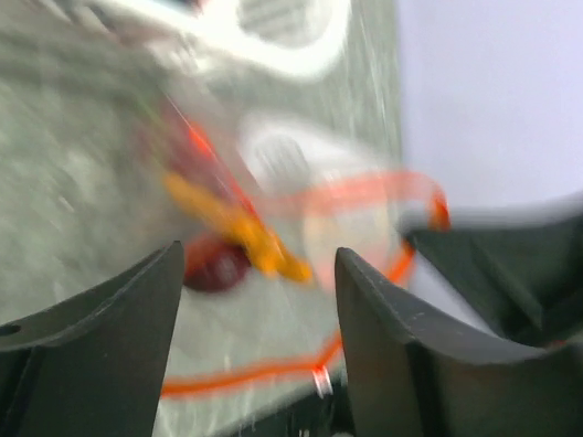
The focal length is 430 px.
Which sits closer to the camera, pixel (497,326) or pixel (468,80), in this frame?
pixel (497,326)
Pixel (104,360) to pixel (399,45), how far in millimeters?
approx. 822 mm
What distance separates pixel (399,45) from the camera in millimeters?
approx. 790 mm
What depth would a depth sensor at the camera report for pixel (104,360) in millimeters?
approx. 82 mm
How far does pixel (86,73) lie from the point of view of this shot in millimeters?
approx. 365 mm
